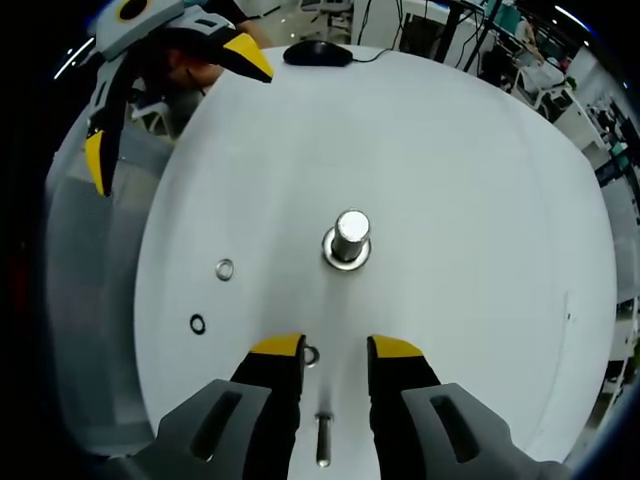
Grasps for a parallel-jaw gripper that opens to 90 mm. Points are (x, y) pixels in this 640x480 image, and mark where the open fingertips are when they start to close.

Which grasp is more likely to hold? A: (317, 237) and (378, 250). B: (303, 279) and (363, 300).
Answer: A

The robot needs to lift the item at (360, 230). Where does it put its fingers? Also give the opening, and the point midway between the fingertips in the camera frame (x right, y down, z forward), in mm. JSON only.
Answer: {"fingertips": [[318, 234], [377, 252]], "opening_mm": 39, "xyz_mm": [13, -1, 134]}

